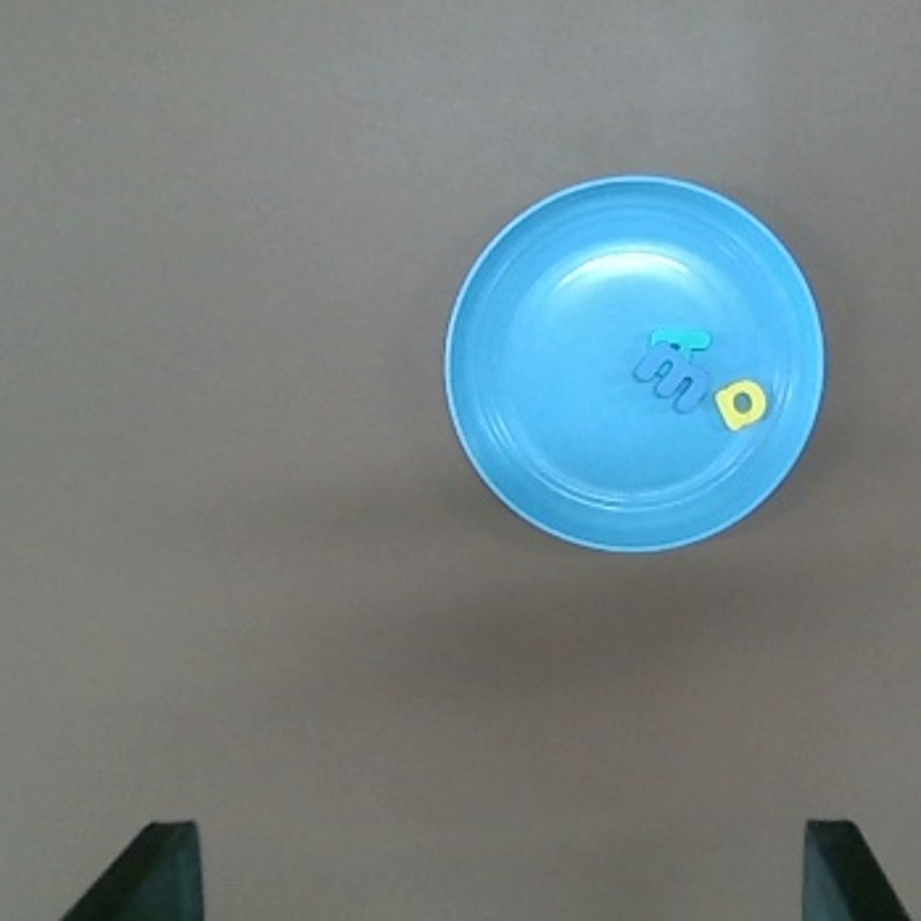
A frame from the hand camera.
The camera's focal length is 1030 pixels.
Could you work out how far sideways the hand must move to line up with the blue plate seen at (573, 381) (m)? right: 0.012
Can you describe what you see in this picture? A round dish holding a few small colourful letter-shaped pieces sits on a plain grey-brown surface, with two dark gripper tips at the bottom corners.
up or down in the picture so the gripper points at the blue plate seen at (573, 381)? up
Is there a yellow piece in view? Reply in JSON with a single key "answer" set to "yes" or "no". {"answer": "yes"}
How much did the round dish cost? I can't tell its price from a photo.
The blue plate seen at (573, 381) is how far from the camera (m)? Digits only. 0.552
